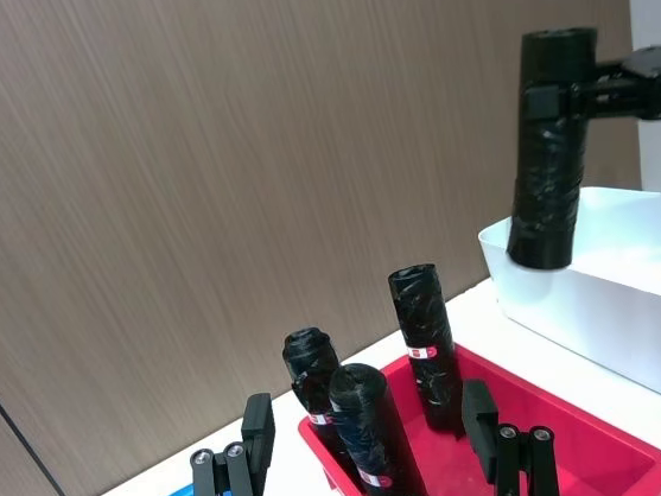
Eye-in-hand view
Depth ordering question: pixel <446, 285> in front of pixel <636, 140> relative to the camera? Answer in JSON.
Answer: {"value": true}
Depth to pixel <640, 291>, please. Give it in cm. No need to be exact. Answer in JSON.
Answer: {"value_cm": 37}
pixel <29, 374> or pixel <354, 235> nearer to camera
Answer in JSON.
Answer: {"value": "pixel <29, 374>"}
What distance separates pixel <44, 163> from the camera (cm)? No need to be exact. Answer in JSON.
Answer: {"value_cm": 46}
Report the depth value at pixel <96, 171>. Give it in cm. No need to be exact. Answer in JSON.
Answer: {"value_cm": 48}
